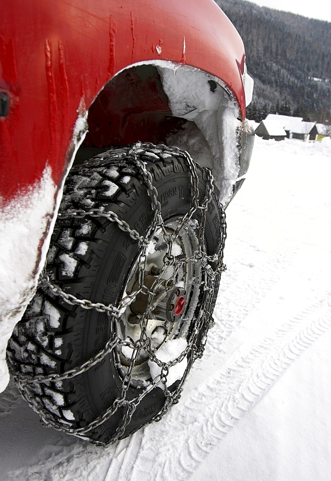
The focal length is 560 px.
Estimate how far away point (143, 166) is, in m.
1.32
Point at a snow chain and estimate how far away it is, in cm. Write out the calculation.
Position in the image: (116, 310)
Edge pixels: (95, 442), (186, 154)
Size in the image = √((186 − 95)² + (442 − 154)²) = 302 px
Physical size ≈ 73.8 cm
Distance = focal length × physical size / size in the image = 560 × 73.8 / 302 = 136.8 cm
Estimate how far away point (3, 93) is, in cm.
98.9
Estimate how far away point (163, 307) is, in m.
1.50
